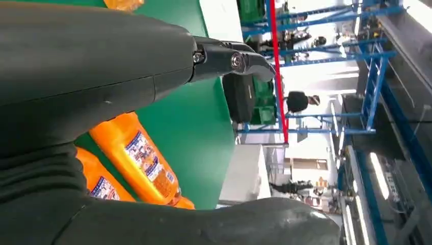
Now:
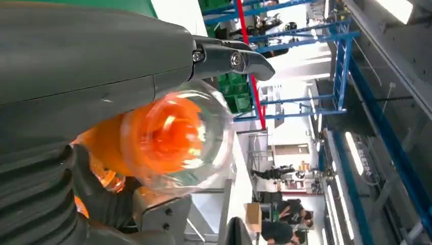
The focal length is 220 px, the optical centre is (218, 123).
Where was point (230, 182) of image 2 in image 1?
[255, 196]
